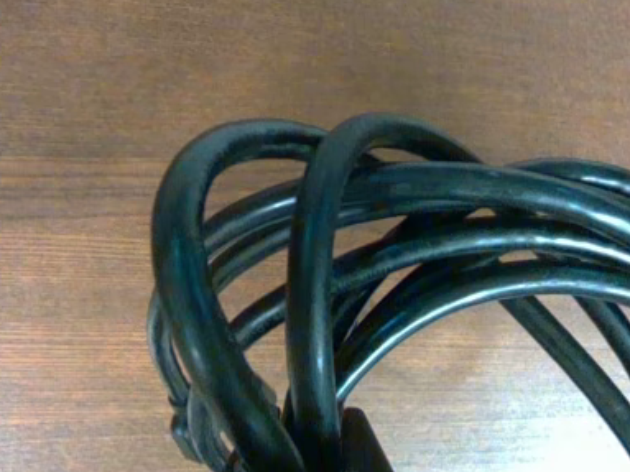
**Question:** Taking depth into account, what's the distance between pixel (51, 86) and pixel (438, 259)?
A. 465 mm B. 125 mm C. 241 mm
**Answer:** C. 241 mm

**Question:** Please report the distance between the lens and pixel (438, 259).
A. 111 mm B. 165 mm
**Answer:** A. 111 mm

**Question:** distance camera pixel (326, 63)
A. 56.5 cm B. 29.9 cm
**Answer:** B. 29.9 cm

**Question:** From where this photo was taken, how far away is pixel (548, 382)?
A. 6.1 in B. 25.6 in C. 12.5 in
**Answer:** C. 12.5 in

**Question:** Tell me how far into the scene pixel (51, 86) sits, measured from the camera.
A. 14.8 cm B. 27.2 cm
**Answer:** B. 27.2 cm

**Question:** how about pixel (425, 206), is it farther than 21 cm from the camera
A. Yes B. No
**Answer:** B. No

